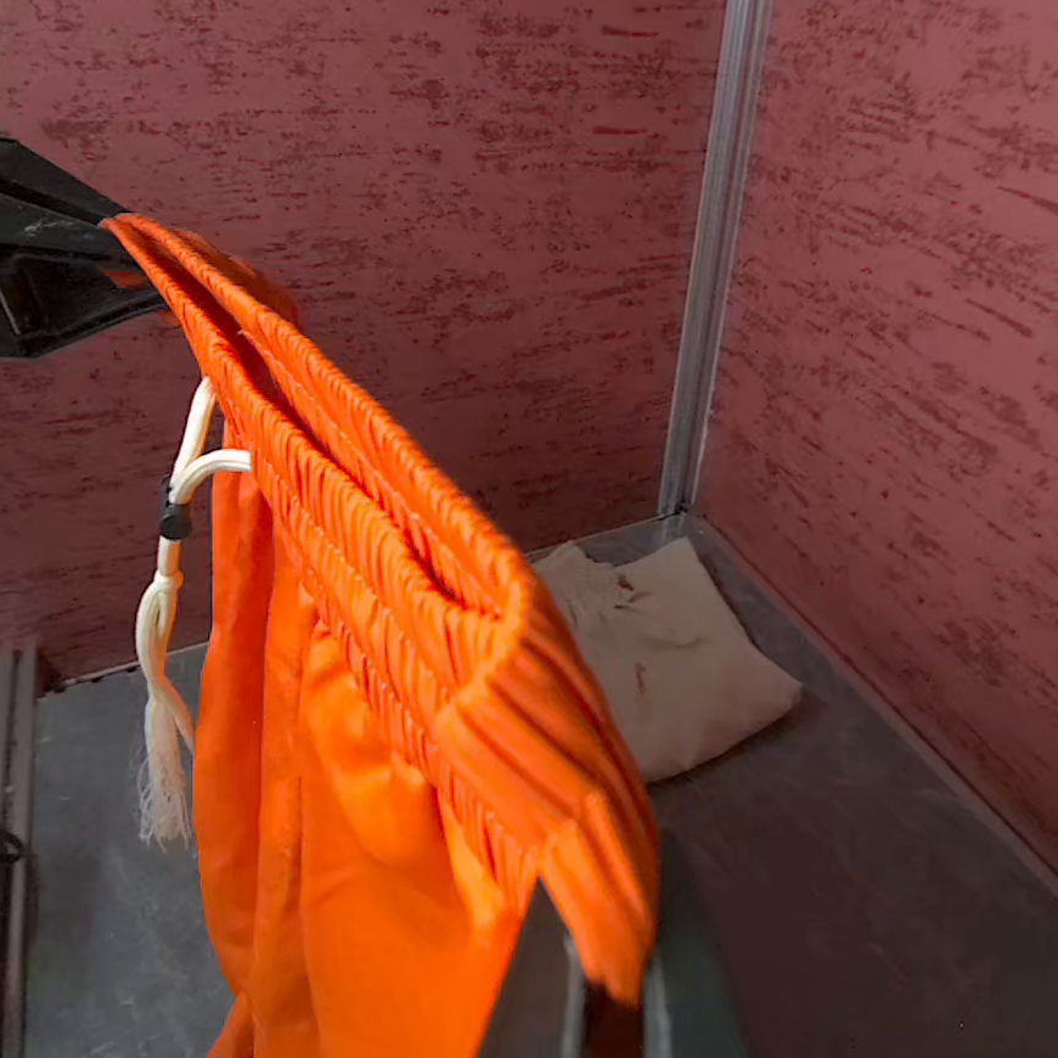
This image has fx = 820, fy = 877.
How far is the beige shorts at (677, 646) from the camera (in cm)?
84.3
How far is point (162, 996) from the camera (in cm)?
54.1
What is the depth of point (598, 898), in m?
0.077
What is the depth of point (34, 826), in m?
0.631
